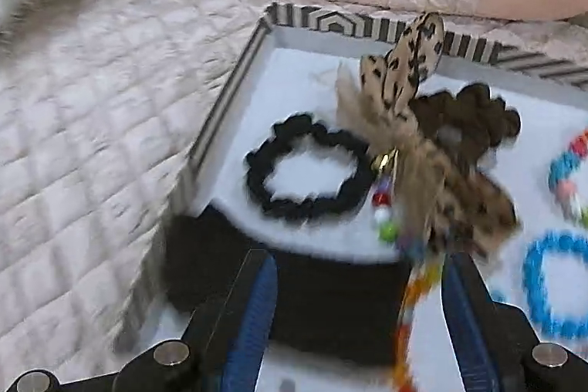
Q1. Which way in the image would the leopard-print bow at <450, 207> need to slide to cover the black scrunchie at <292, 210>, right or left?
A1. Left.

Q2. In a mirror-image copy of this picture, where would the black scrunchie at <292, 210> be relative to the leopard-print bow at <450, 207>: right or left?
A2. Right.

